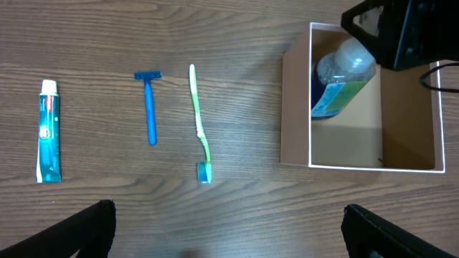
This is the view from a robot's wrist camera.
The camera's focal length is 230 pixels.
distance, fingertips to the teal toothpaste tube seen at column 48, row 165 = 346 mm
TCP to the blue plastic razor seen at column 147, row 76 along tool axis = 290 mm
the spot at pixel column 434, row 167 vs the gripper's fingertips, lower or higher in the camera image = higher
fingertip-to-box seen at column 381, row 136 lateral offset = 266 mm right
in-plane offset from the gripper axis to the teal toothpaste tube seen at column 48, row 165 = 257 mm left / 118 mm down
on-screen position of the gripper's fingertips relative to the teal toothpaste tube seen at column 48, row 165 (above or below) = below
